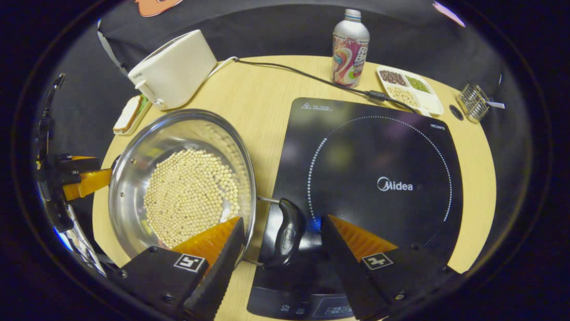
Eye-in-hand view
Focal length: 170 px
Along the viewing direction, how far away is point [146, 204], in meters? 0.199 meters
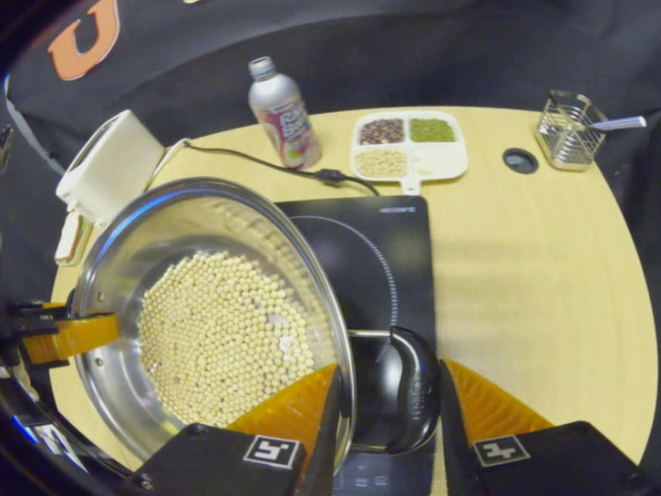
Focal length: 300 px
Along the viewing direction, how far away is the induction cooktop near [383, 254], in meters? 0.269 meters
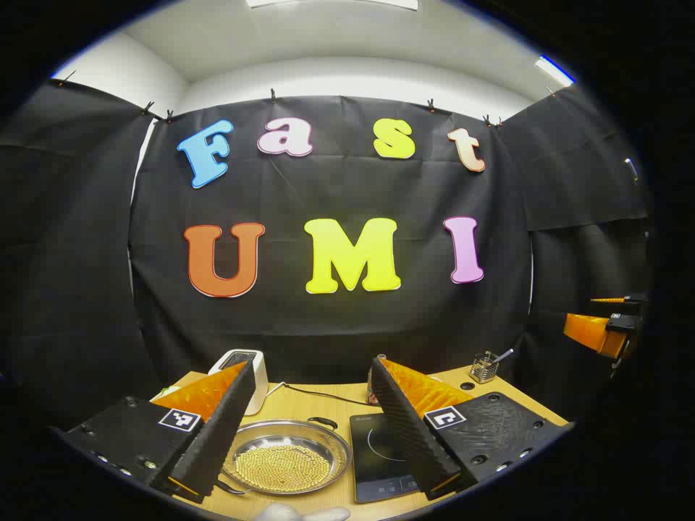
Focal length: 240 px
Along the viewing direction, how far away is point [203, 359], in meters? 0.663 meters
